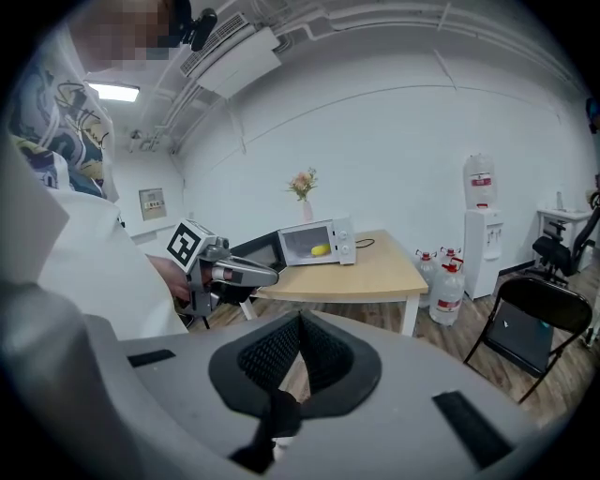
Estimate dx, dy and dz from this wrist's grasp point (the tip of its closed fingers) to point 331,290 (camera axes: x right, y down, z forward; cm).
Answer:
(12.8, 14.8, 43.4)

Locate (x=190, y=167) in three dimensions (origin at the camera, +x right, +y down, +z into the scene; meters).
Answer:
(-2.006, -1.320, 2.038)

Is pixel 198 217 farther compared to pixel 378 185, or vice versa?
pixel 198 217

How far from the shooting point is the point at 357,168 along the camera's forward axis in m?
1.192

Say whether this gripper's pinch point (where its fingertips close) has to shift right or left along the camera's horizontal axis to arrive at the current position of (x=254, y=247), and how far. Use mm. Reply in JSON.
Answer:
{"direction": "left", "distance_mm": 220}

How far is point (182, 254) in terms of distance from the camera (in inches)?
6.94

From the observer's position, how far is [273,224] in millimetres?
1674

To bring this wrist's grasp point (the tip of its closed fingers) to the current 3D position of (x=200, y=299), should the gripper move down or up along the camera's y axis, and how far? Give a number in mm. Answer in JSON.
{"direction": "down", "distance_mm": 47}

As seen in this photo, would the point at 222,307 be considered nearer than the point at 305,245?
No

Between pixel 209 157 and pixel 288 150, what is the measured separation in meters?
1.413

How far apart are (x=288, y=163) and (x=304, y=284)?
1313 mm

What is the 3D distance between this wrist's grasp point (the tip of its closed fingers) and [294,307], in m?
1.660

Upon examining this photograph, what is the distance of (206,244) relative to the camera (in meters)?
0.192

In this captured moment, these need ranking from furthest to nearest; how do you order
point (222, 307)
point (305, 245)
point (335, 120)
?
point (222, 307) > point (335, 120) > point (305, 245)

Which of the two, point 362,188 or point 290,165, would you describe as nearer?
point 362,188

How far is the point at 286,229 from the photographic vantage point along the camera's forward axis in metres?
0.808

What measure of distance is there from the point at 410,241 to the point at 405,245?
5.7 centimetres

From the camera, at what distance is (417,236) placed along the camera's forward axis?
1.118 m

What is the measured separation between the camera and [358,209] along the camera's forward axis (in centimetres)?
128.2

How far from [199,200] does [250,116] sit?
5.233 feet

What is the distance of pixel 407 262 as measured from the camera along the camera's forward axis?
56.8 cm

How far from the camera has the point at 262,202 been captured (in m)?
1.657

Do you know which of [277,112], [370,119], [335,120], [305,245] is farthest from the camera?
[277,112]

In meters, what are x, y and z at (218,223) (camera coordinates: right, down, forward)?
(-1.290, -0.253, 2.046)

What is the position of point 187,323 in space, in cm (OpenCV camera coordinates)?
(-153.8, 113.9, 144.2)

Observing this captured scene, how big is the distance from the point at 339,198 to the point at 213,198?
74.17 inches

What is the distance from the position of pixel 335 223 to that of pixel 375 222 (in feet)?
2.606
